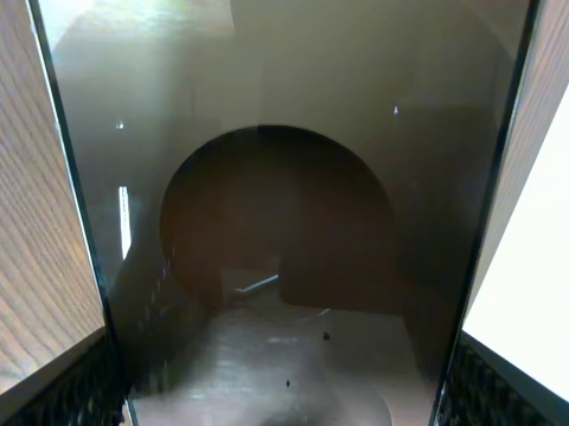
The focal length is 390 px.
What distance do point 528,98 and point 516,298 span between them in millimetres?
331

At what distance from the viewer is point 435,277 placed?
81 mm

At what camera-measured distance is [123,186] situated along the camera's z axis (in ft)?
0.253

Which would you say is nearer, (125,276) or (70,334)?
(125,276)

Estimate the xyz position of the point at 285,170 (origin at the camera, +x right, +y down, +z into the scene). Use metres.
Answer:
(0.000, -0.008, 0.076)

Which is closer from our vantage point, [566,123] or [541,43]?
[541,43]

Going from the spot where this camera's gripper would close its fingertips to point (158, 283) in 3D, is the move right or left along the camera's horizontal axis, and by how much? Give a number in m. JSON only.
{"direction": "left", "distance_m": 0.027}

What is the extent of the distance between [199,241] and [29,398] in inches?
1.49

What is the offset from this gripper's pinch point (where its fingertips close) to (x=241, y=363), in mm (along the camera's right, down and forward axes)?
(-11, 0, -8)

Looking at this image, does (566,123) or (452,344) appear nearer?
(452,344)

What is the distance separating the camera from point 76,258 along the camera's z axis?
0.246 metres

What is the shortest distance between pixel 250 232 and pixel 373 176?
2.7cm

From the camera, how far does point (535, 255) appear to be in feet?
1.626

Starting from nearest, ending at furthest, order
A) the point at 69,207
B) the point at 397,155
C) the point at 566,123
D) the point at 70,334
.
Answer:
the point at 397,155
the point at 69,207
the point at 70,334
the point at 566,123

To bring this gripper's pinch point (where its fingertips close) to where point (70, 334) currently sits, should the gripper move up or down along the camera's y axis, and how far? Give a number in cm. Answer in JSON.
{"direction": "down", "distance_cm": 5.5}

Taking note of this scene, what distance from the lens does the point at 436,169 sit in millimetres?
74

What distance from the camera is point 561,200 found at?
43.5 cm

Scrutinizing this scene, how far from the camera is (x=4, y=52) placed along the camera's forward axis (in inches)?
6.60

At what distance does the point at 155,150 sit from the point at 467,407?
0.270ft

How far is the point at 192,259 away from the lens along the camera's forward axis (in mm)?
81

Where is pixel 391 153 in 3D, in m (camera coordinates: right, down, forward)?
(0.021, -0.012, 0.074)

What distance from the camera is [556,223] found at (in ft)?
1.476

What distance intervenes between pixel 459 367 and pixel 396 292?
2.0 cm

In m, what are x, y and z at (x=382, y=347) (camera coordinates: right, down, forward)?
(0.022, 0.030, 0.086)

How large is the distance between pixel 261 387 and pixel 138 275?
0.125ft

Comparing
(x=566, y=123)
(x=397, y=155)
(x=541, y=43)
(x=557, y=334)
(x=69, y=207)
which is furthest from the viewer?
(x=557, y=334)

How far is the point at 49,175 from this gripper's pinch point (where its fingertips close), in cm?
17.8
